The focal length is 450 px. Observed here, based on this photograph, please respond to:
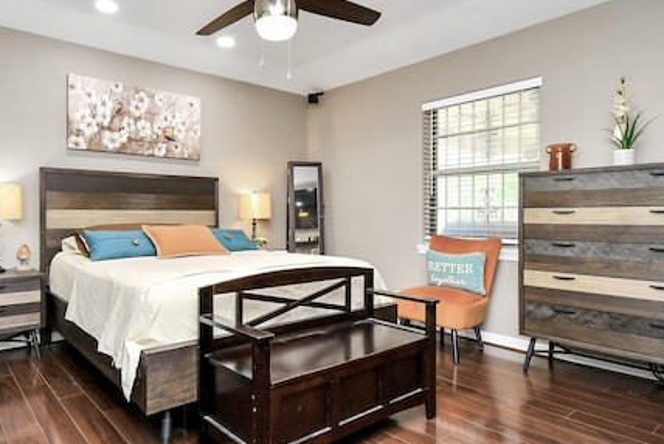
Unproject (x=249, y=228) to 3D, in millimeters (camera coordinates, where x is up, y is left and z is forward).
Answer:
(-81, 1014, 5237)

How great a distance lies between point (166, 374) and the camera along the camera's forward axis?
2.07 metres

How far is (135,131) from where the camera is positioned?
420 cm

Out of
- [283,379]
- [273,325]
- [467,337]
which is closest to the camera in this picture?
[283,379]

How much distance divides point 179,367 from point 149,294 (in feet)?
1.25

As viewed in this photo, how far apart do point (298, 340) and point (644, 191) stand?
2.33 metres

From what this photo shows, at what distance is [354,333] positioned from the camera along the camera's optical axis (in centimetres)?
263

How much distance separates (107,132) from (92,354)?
228 centimetres

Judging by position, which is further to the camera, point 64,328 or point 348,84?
point 348,84

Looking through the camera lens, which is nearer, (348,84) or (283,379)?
(283,379)

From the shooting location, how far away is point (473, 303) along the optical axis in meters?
3.77

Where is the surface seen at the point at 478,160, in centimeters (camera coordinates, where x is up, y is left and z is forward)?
(59, -136, 444)

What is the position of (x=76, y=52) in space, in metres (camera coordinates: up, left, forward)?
(1.57, 2.37, 3.81)

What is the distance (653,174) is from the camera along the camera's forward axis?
2998mm

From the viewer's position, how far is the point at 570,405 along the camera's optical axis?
2968 mm

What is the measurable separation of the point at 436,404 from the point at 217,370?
1.47 meters

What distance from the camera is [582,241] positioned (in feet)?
10.8

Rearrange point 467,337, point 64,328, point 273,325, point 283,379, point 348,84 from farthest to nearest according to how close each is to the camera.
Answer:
point 348,84 > point 467,337 > point 64,328 > point 273,325 > point 283,379

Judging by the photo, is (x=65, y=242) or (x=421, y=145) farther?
(x=421, y=145)

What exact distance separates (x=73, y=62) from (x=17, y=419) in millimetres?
3027

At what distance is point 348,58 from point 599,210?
2.86 meters

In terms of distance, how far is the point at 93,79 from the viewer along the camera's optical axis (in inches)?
153

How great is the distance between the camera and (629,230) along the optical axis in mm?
3093
